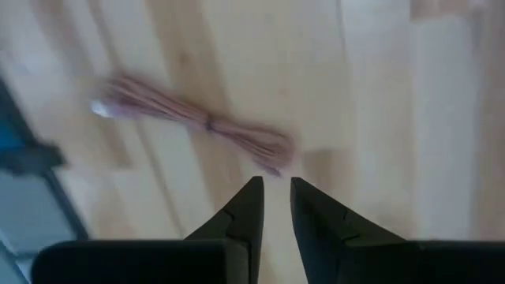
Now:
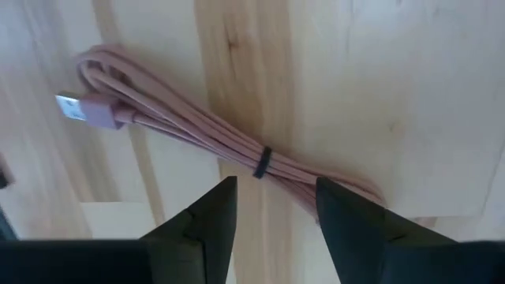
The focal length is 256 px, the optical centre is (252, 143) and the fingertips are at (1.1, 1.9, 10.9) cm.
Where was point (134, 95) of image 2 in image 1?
[137, 97]
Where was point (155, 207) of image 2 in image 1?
[154, 163]
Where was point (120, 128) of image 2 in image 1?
[127, 115]
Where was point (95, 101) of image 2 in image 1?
[113, 103]
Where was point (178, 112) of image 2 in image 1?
[161, 103]
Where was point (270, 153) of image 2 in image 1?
[212, 118]
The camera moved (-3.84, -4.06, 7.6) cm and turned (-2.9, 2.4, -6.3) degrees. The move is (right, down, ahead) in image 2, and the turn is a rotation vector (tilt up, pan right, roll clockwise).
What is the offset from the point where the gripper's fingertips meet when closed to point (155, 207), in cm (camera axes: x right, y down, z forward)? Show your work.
Same point in image 1: (154, 163)
Lens distortion: small
Corrected for the turn = (154, 163) rotated by (2.9, -2.4, 6.3) degrees = (141, 139)
Parallax in y = 139 - 207 = -68 px
Pixels from centre = 139 - 143 = -4 px
Depth = (focal length * move down - pixels from centre * move ahead) / parallax = (256 * (-4.06) - (-4) * 7.6) / (-68) = (-1039.36 - (-30.4)) / (-68) = -1008.96 / (-68) = 14.8 cm
Right of the camera = (x - centre x) * depth / focal length = (155 - 252) * 14.8 / 256 = -5.6 cm
Down from the camera = (y - centre y) * depth / focal length = (207 - 143) * 14.8 / 256 = 3.7 cm
From the fingertips = (right, down, depth) - fingertips = (-5.6, 3.7, 14.8) - (1.1, 1.9, 10.9) = (-6.7, 1.8, 3.9) cm
If I closed now, would that point be between the fingertips? no
